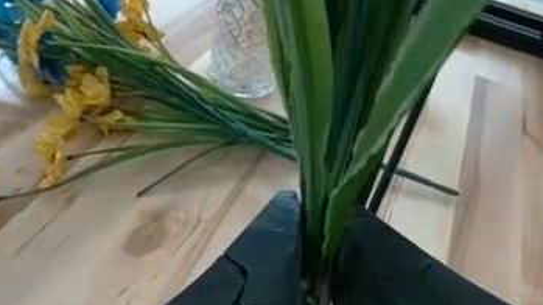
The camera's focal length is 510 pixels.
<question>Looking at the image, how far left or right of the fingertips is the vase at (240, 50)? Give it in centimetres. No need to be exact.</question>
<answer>left by 3 centimeters</answer>
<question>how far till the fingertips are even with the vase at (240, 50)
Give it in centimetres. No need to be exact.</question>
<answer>26 centimeters</answer>
